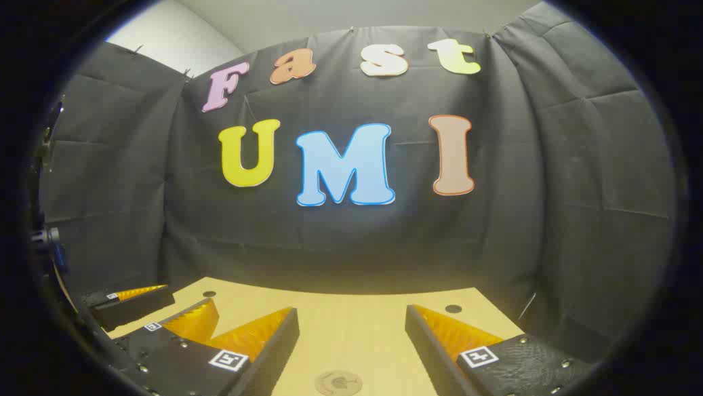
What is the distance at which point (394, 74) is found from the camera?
726mm

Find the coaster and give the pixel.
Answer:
(337, 383)

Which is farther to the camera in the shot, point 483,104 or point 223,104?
point 223,104

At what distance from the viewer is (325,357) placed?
365 millimetres

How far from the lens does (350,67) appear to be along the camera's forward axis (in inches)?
29.89

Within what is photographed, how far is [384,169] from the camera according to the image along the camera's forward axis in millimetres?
716

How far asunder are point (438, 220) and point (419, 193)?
0.407ft

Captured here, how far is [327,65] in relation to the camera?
2.550ft

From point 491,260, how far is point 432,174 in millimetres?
410

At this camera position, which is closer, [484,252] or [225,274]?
[484,252]

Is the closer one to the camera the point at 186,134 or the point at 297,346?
the point at 297,346

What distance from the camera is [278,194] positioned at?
2.651ft

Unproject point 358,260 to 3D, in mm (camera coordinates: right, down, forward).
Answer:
(24, 250, 747)

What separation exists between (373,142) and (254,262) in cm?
71.9

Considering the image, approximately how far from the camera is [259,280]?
0.816m

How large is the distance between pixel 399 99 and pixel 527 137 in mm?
518

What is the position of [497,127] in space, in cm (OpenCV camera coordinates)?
(52.7, -30.4, 62.5)

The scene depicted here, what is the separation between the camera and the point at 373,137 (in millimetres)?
722
